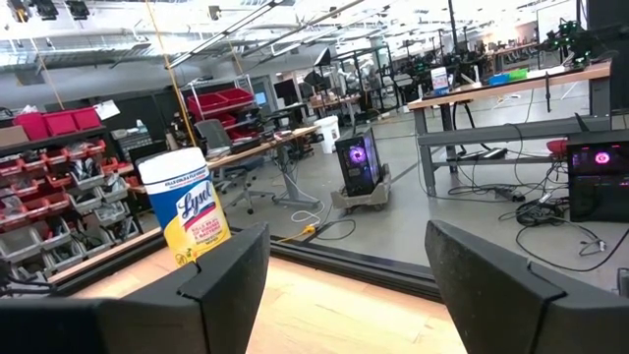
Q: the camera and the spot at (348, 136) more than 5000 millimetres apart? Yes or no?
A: No
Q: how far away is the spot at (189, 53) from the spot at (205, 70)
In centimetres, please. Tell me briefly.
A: The distance of the spot at (205, 70) from the spot at (189, 53) is about 32 centimetres.
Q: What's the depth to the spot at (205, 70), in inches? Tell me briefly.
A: In this image, the depth of the spot at (205, 70) is roughly 186 inches.
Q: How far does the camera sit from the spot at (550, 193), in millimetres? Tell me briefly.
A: Relative to the camera, the spot at (550, 193) sits at a depth of 2126 millimetres.
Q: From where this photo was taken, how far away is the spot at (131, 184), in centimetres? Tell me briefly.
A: From where the picture was taken, the spot at (131, 184) is about 218 centimetres away.
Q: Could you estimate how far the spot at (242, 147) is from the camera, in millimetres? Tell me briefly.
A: Relative to the camera, the spot at (242, 147) sits at a depth of 2587 millimetres.
